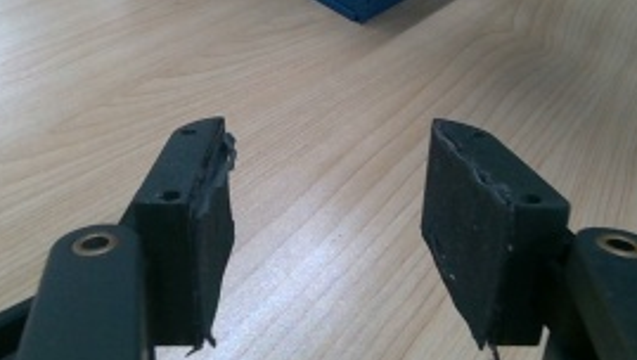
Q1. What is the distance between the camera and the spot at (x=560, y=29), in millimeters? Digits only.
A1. 376

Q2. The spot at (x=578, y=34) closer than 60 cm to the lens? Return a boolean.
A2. true

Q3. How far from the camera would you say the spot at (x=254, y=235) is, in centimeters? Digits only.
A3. 21

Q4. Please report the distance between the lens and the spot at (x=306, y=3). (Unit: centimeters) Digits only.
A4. 34

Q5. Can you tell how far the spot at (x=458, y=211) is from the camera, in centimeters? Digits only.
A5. 10

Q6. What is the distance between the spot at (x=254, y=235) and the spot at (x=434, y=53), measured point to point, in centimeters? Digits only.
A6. 18

